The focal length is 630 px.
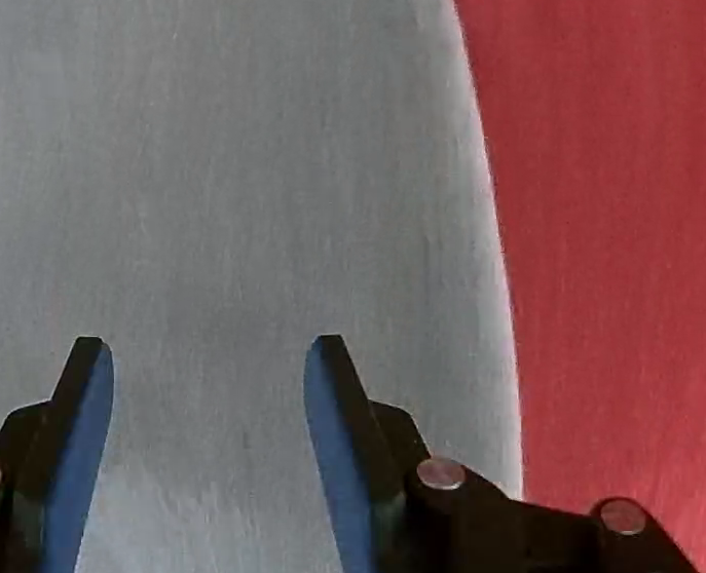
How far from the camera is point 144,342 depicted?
6.42 inches

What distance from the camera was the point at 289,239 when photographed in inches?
5.80

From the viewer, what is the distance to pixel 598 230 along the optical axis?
13.2 centimetres

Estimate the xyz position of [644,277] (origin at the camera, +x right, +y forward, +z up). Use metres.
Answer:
(0.065, 0.130, 0.000)

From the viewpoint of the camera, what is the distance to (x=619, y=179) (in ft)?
0.421

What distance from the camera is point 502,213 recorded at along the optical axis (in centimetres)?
13.7

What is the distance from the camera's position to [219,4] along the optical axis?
0.485 feet

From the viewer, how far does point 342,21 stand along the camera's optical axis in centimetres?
13.8

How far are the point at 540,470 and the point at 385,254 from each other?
6.4 centimetres

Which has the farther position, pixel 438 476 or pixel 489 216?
pixel 489 216

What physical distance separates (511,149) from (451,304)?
36 mm

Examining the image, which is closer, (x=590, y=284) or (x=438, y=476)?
(x=438, y=476)

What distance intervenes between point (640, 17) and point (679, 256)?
51 millimetres

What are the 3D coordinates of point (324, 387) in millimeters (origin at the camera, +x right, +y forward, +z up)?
(-5, 110, -18)

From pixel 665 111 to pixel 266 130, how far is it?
0.093m

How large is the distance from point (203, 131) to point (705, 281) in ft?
0.411

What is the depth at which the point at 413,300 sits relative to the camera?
0.456 feet

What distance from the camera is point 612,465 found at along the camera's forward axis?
137mm

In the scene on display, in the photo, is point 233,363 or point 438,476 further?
point 233,363

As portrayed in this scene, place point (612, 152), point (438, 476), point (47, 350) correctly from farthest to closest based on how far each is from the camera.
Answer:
point (47, 350) > point (612, 152) > point (438, 476)

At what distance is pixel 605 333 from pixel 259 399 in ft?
0.273

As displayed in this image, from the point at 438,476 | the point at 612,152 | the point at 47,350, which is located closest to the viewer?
the point at 438,476

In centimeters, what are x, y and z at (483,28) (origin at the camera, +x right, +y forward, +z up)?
(3.1, 13.3, 5.6)
